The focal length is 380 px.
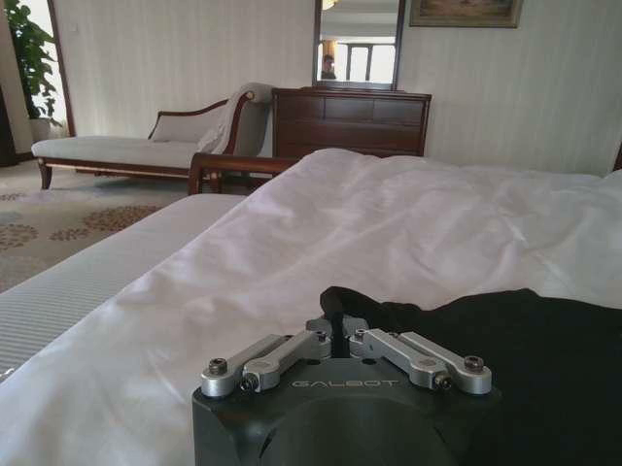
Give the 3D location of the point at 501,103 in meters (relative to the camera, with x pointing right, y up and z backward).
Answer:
(1.518, 1.094, -3.074)

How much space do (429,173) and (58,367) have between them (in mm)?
1003

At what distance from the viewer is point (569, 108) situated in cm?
301.0

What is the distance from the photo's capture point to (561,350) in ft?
1.053

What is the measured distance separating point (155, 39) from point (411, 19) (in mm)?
2173

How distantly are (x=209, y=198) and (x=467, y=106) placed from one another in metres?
2.530

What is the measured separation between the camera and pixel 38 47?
4.071 meters

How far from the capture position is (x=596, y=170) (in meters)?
3.121

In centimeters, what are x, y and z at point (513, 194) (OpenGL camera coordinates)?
(47.0, 10.3, -89.4)

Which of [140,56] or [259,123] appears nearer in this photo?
[259,123]

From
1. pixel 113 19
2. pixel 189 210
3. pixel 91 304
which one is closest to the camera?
pixel 91 304

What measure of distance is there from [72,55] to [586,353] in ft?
14.338

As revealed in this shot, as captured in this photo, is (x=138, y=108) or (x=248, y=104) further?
(x=138, y=108)

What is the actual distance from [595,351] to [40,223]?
287.4 centimetres

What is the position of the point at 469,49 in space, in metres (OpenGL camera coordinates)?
(1.231, 1.483, -2.985)

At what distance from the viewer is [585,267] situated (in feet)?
1.676

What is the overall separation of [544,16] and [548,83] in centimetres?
47.3

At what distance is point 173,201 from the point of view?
2.999 metres

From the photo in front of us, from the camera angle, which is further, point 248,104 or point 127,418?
point 248,104

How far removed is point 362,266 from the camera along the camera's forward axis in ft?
1.553

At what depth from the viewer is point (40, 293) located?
746mm

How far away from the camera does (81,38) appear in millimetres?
3419

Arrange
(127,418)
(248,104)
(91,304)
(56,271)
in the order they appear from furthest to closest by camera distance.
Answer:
(248,104) > (56,271) > (91,304) > (127,418)
